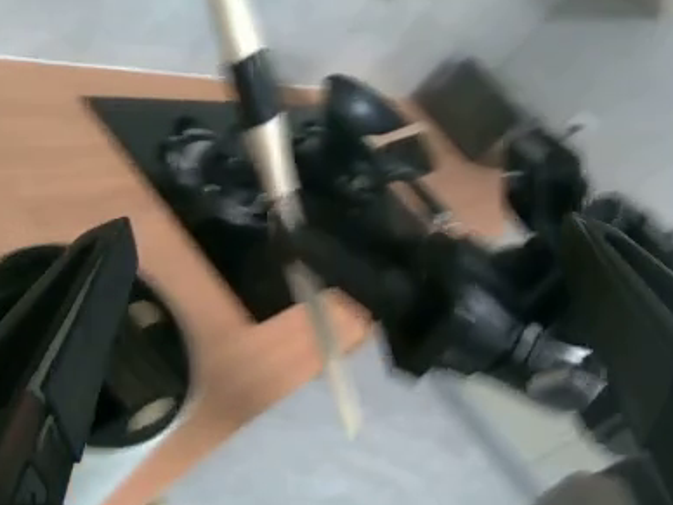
Between the surface at (124, 158) and the surface at (441, 92), the one that comes first in depth is the surface at (124, 158).
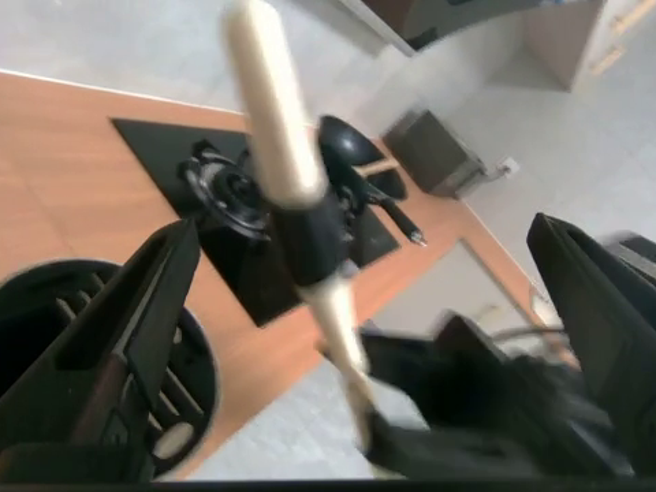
Between the surface at (33, 159) and the surface at (537, 62), the one that comes first in depth is the surface at (33, 159).
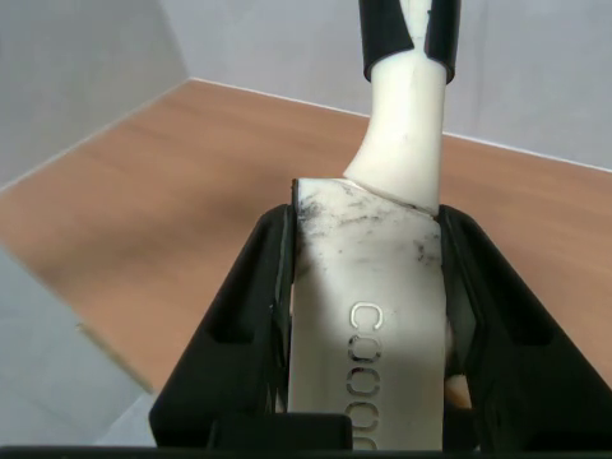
Between the surface at (59, 279) and the surface at (70, 412), the one that comes first in depth is the surface at (59, 279).
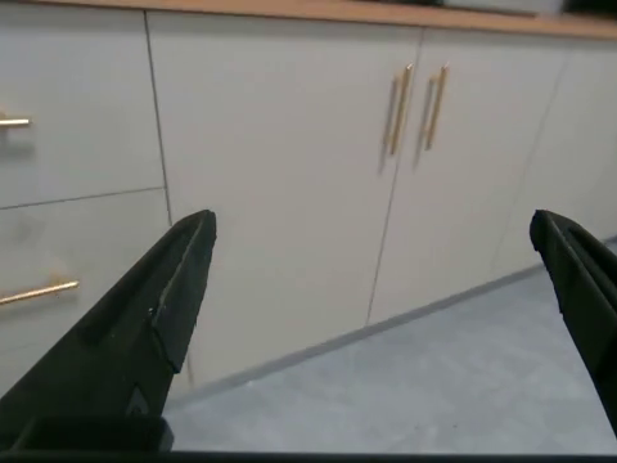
Between the surface at (444, 336) and the surface at (269, 305), the one that comes first in depth is the surface at (269, 305).
